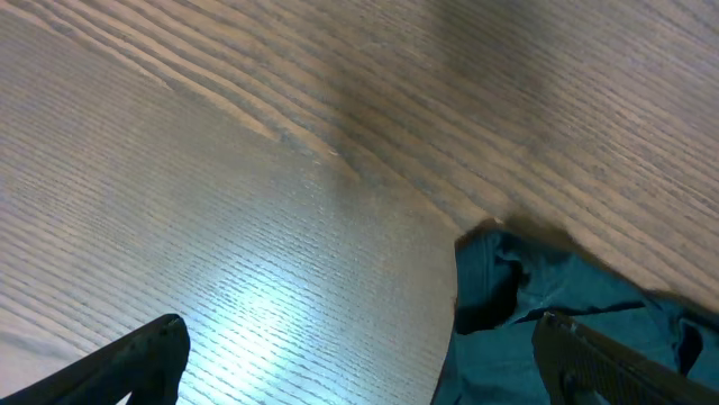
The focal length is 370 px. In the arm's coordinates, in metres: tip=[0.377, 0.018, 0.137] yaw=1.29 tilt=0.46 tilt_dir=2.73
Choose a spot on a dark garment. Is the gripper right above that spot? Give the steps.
Dark garment: at (522, 279)
Spot straight below the gripper: (346, 254)
Error right in the picture ≈ 0.105 m
Error up in the picture ≈ -0.011 m
Picture right, in the arm's axes = (cos(yaw), sin(yaw)) = (cos(1.29), sin(1.29)) = (0.277, 0.961)
Picture up, in the arm's axes = (-sin(yaw), cos(yaw)) = (-0.961, 0.277)
Move = error right × picture right + error up × picture up = 0.105 × (0.277, 0.961) + (-0.011) × (-0.961, 0.277) = (0.040, 0.098) m
New position = tip + move = (0.377, 0.018) + (0.040, 0.098) = (0.417, 0.116) m
Length of the move = √(0.040² + 0.098²) = 0.106 m
Lined up (within 0.02 m)? 0.106 ≥ 0.02, so no
